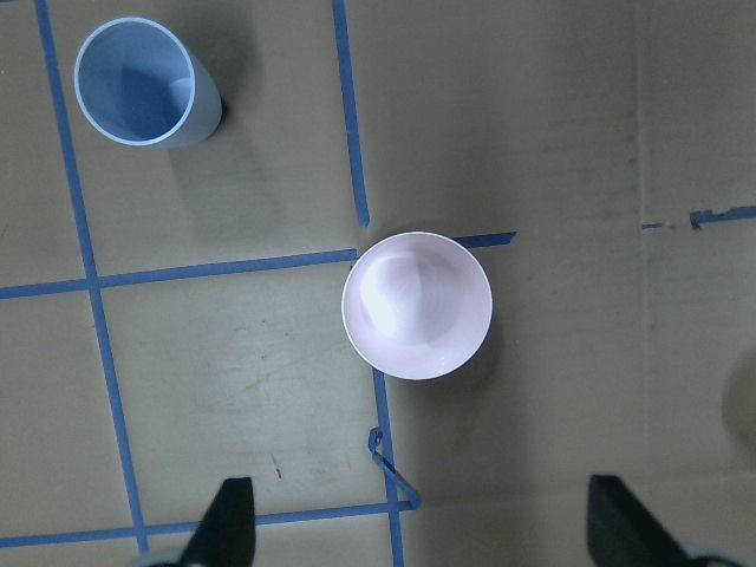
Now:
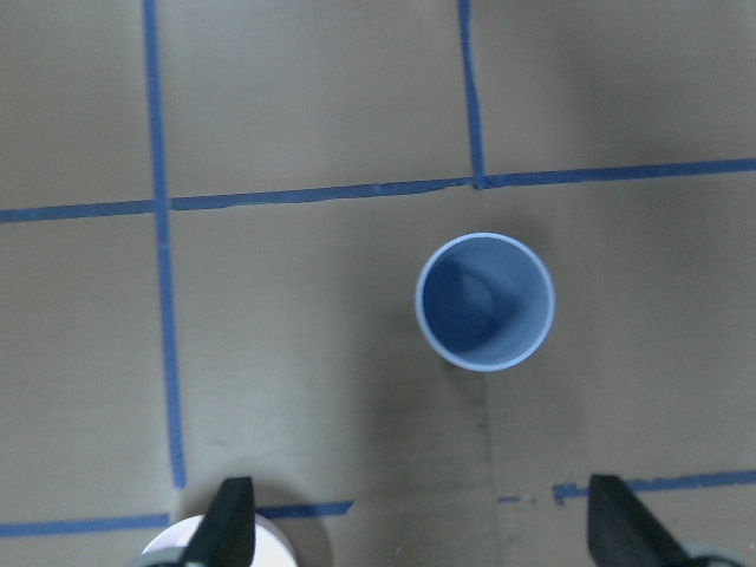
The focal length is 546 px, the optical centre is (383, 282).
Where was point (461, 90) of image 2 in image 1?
out of view
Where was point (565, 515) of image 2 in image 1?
[700, 238]
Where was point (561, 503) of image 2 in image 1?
[698, 228]
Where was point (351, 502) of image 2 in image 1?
[514, 233]
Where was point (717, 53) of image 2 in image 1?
out of view
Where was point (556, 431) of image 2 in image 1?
[698, 164]
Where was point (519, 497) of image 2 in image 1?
[661, 223]
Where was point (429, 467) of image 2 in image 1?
[583, 199]
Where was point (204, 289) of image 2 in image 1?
[374, 41]
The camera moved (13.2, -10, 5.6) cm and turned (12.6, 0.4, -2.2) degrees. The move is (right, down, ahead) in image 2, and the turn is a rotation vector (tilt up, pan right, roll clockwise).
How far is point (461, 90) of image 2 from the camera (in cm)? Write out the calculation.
In image 1: out of view, so can't triangulate
Depth ~ 42.6 cm
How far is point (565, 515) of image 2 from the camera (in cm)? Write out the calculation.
In image 1: (700, 238)
Lens distortion: small
Corrected for the turn = (700, 238) rotated by (-12.6, -0.4, 2.2) degrees = (697, 371)
Disparity in y = 371 - 515 = -144 px
Pixels from centre = 371 - 282 = 89 px
Depth = (focal length * move down - pixels from centre * move ahead) / disparity = (546 * (-10) - 89 * 5.6) / (-144) = (-5460 - 498.4) / (-144) = -5958.4 / (-144) = 41.4 cm
